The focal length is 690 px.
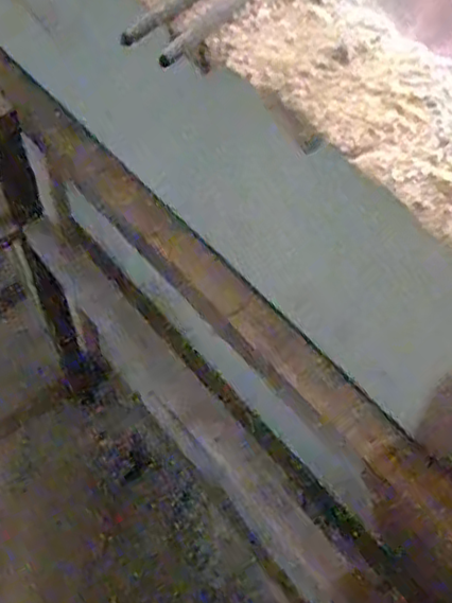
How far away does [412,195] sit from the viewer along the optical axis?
47.1cm

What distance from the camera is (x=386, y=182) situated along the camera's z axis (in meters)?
0.48

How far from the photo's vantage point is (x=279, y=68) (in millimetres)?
544

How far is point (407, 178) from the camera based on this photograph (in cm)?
47.7

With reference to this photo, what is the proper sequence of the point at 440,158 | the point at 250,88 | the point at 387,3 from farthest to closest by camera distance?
the point at 387,3, the point at 250,88, the point at 440,158

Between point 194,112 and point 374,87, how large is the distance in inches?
5.33

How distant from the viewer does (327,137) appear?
504 millimetres

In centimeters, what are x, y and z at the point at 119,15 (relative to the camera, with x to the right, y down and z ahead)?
(-9.7, -25.9, 63.6)

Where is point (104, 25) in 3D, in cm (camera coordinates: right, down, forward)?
(-11.1, -25.0, 63.6)

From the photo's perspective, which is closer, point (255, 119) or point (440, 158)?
point (440, 158)

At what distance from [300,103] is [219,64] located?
0.253 ft

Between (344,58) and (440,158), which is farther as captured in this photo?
(344,58)

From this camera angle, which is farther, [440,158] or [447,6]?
[447,6]

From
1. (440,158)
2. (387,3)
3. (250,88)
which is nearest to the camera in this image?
(440,158)

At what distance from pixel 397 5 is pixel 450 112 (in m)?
1.30

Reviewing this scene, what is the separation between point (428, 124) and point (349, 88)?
0.217ft

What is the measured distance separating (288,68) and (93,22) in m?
0.23

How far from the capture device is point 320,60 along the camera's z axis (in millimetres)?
545

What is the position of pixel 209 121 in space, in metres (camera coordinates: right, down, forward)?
(-0.014, -0.140, 0.548)

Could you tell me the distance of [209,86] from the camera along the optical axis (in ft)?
1.81

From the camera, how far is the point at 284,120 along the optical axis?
0.52 meters

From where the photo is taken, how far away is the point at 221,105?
54.6cm

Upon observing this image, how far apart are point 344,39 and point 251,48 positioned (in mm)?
71
